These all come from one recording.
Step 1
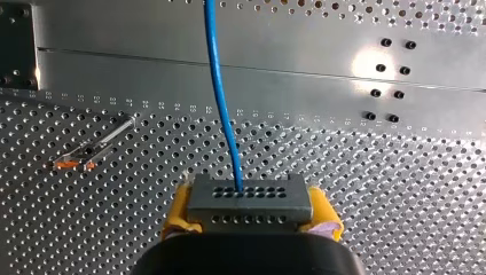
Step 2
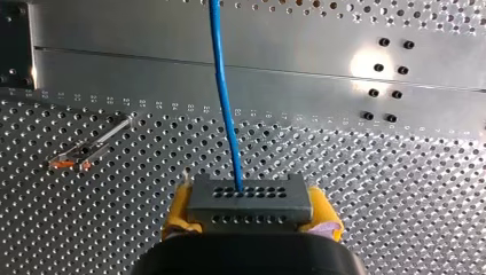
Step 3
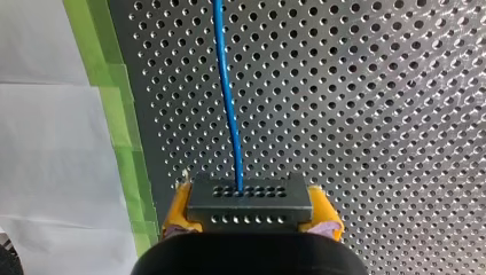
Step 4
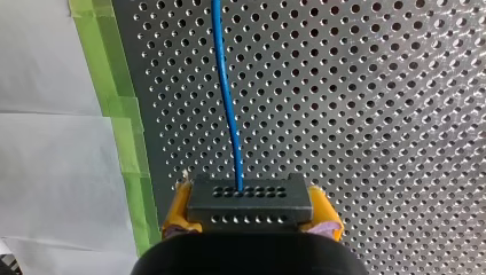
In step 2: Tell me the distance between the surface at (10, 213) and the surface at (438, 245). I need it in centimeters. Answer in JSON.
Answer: {"value_cm": 60.7}
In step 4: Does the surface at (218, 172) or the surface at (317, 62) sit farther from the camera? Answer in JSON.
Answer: {"value": "surface at (218, 172)"}
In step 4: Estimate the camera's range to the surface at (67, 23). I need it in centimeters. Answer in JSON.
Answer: {"value_cm": 39.6}
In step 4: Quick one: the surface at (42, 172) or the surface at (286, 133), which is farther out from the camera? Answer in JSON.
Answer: {"value": "surface at (42, 172)"}
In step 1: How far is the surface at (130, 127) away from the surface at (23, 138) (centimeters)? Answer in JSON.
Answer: {"value_cm": 14.1}
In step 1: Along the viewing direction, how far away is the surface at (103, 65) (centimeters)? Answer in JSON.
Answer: {"value_cm": 42.2}
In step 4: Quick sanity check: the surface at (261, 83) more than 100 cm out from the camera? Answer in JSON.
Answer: {"value": false}
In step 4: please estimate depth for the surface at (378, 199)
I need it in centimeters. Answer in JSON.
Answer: {"value_cm": 43.7}
